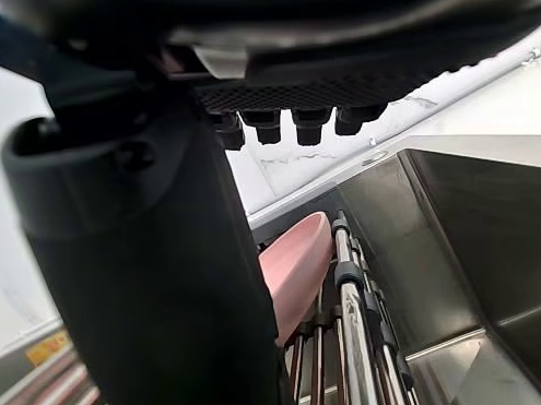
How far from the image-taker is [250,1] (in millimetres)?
45

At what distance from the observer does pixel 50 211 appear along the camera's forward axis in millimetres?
49

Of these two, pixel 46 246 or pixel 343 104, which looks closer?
pixel 46 246

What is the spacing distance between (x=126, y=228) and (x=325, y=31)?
0.042 meters

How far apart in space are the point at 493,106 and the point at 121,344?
486 mm

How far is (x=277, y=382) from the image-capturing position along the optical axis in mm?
76

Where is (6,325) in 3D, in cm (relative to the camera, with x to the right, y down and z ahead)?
(-46.9, 21.9, 60.8)

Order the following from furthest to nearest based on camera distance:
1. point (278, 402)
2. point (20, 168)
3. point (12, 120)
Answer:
point (12, 120)
point (278, 402)
point (20, 168)

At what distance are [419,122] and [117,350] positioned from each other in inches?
18.95

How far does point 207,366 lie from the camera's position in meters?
0.063

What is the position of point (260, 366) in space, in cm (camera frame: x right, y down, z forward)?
(-0.2, 3.5, 7.1)

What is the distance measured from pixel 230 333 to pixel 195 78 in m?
0.049

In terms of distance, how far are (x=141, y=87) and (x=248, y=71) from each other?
0.061 feet

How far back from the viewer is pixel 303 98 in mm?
72

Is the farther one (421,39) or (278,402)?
(278,402)

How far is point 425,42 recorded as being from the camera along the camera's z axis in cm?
5.1

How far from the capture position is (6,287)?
59.6 cm

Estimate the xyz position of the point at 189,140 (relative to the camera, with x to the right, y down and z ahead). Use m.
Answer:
(-0.014, -0.011, 0.058)

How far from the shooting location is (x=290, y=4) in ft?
0.147

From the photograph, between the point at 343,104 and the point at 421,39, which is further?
the point at 343,104

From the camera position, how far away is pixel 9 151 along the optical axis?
0.049 meters

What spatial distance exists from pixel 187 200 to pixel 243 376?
3.8 centimetres

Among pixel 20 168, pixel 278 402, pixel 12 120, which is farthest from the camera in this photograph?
pixel 12 120
